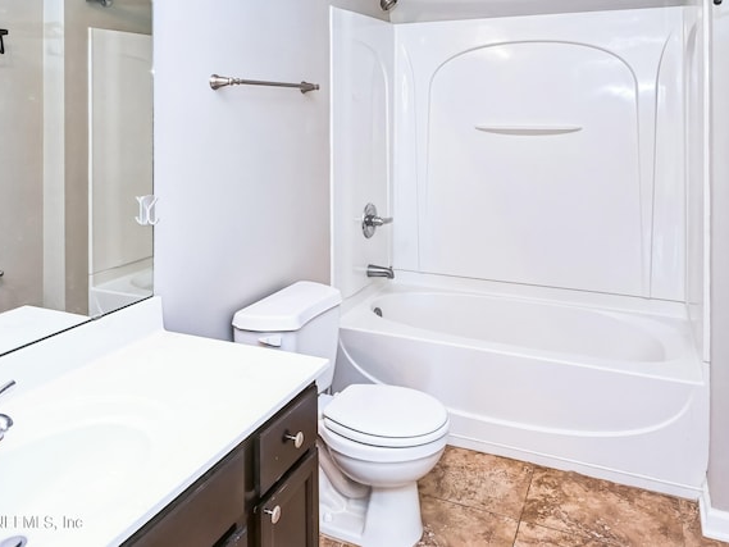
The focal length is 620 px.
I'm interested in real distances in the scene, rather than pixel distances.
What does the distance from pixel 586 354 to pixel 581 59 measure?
1.42 m

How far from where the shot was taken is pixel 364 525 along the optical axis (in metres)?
2.10

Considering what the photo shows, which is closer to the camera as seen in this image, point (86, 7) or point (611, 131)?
point (86, 7)

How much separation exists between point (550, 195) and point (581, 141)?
293 millimetres

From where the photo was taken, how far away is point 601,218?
9.98 feet

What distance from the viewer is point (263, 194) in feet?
7.15

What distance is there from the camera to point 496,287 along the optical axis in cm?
328

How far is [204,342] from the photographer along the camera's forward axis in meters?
1.57

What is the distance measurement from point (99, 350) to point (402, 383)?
154 cm

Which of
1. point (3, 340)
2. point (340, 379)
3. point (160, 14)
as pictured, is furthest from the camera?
point (340, 379)

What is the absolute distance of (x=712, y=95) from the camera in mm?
2012

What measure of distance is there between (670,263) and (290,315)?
6.34 ft

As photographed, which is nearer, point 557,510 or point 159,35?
point 159,35

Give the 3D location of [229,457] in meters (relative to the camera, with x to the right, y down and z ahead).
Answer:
(-0.24, 0.33, 1.09)

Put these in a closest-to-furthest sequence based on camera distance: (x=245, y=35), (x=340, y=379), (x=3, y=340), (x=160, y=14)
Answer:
(x=3, y=340), (x=160, y=14), (x=245, y=35), (x=340, y=379)

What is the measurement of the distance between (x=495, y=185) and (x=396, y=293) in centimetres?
77

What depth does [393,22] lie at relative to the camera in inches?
131

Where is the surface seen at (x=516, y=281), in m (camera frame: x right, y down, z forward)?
(0.80, 0.04, 3.24)

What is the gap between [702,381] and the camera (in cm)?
224

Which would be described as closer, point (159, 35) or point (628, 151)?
point (159, 35)

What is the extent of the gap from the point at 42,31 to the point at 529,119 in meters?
2.38

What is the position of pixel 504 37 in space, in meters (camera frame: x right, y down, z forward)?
(0.70, -1.18, 3.11)

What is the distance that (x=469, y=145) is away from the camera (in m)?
3.25
